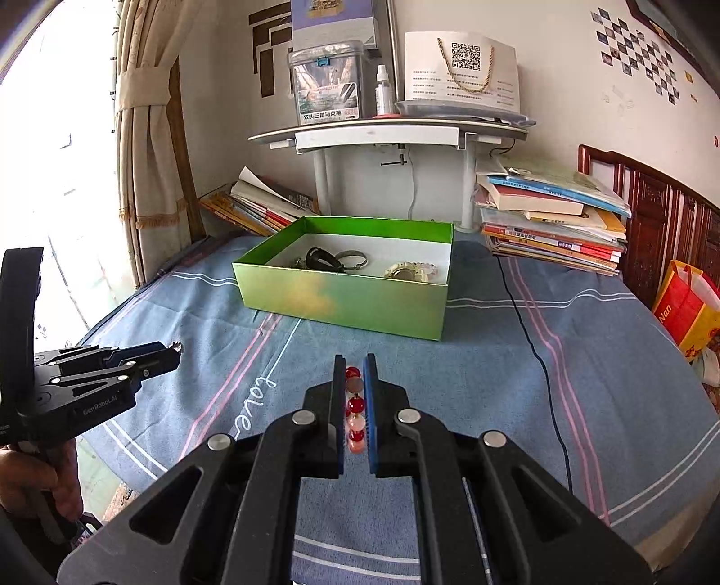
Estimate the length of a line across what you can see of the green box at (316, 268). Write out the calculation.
Physical span ≈ 29.9 cm
Edge pixels: (237, 261), (447, 282)
Span in pixels = √((447 − 237)² + (282 − 261)²) = 211 px
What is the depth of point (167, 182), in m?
0.456
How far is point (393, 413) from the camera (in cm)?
8.4
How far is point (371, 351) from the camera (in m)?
0.297
